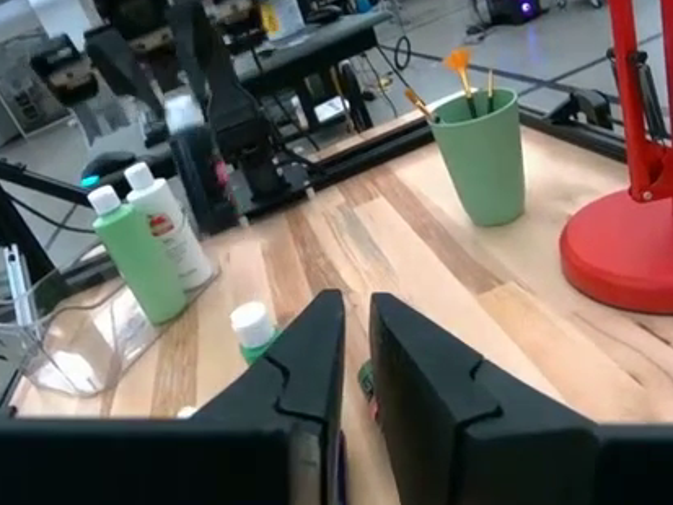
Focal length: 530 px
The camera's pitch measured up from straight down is 61°.
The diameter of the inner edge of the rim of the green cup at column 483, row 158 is 7 cm.
